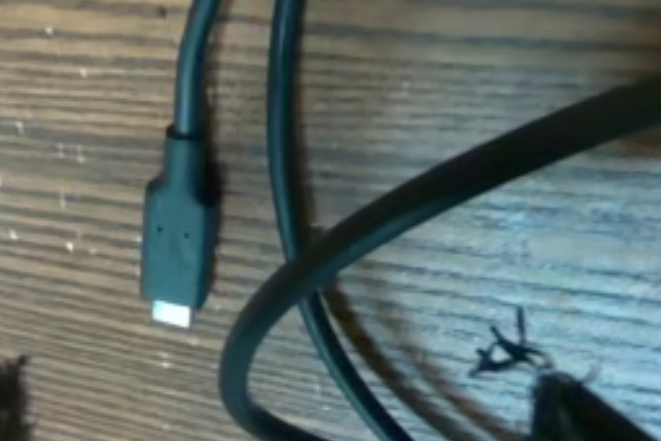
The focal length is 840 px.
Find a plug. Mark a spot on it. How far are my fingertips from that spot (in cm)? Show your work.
Where the fingertips would meet: pixel (278, 414), depth ≈ 9.5 cm
Plug: pixel (180, 203), depth ≈ 14.3 cm
Forward = object depth − fingertip depth = 14.3 − 9.5 = 4.8 cm
Right of the fingertips ≈ -1.7 cm
Down from the fingertips ≈ -1.8 cm
Total distance = √(forward² + right² + down²) = √(4.8² + (-1.7)² + (-1.8)²) = 5.4 cm
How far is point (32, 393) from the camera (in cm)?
18.3
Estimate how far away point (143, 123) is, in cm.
14.6
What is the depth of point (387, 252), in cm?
13.6
